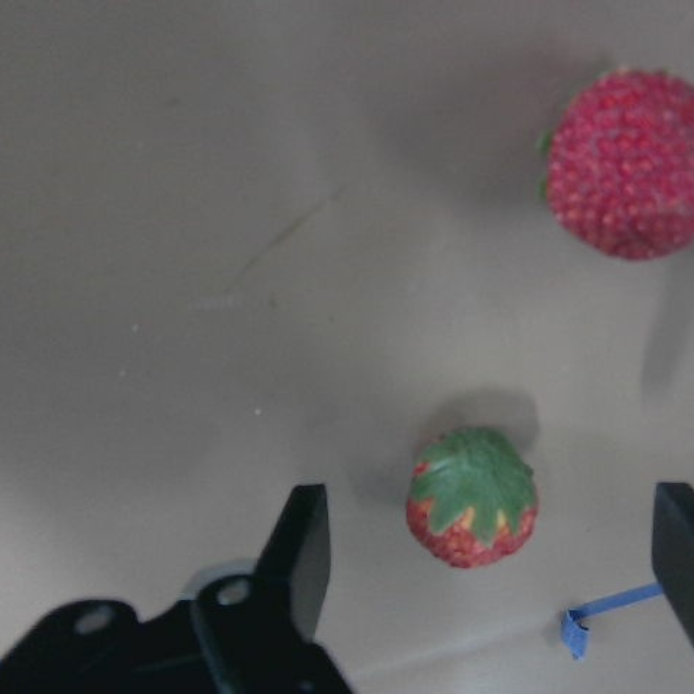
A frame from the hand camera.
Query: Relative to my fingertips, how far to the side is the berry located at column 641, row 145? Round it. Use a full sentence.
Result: For the fingers to line up with the berry located at column 641, row 145, the hand should shift 2 centimetres to the right.
